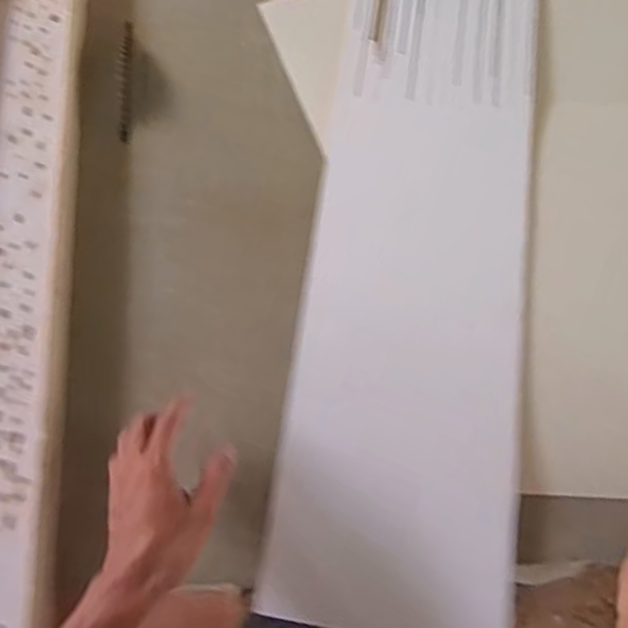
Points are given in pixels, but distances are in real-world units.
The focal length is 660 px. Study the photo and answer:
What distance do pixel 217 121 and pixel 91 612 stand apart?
476 mm

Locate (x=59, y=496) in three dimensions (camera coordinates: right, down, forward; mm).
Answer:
(-231, 160, 614)

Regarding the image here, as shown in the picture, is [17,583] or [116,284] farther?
[116,284]

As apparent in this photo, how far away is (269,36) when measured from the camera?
0.733 metres

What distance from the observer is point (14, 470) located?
0.611 m

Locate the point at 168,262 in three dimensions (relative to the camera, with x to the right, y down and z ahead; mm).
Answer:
(-153, -56, 679)

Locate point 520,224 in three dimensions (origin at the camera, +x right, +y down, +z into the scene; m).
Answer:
(0.211, -0.095, 0.683)

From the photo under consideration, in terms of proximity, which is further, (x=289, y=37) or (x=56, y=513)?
(x=289, y=37)

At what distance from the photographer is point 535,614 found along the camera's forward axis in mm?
1324

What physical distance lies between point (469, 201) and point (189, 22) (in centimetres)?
38.4

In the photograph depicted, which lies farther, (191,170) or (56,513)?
(191,170)

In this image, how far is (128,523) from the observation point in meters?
0.516

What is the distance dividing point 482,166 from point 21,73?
516mm

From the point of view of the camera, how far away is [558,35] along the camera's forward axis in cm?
74.5

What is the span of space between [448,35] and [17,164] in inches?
19.67

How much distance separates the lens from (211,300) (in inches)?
26.53

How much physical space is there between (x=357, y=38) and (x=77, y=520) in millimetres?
574

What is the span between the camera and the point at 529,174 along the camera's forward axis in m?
0.693

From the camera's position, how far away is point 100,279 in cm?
66.6

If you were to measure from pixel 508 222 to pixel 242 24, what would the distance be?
0.378 m

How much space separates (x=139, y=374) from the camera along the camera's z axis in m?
0.656
